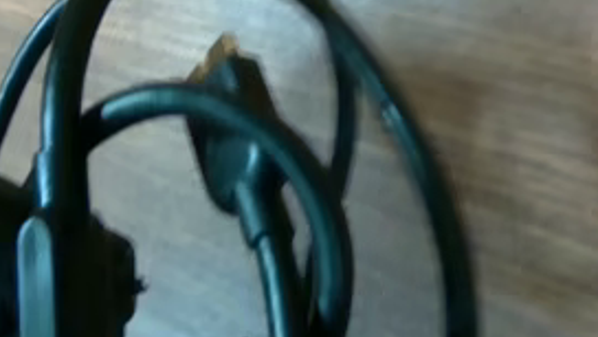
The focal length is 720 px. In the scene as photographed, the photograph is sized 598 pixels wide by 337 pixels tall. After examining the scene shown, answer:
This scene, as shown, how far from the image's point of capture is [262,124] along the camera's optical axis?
0.364ft

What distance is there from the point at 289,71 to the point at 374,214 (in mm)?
50

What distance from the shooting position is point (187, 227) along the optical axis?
9.35 inches

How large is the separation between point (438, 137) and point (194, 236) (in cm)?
9.2

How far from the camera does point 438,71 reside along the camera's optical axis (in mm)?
184

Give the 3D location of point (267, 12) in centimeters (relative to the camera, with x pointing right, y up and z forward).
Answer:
(-1.0, 4.8, 21.5)

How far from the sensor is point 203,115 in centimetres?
11.5

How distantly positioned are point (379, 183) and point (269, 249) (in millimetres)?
90

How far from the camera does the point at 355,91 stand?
0.19 m

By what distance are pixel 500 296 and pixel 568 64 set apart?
59 millimetres

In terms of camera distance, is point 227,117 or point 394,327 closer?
point 227,117

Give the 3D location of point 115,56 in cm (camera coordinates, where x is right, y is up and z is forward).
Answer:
(-6.6, 4.0, 25.3)

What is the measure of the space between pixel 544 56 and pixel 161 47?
12.8 cm

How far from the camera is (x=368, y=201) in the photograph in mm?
198

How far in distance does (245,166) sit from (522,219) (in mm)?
87

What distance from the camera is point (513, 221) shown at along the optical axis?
17.5cm

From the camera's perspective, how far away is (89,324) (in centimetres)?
10.7

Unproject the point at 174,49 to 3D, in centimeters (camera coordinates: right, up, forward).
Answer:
(-4.1, 4.0, 23.7)

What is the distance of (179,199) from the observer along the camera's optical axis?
239 millimetres
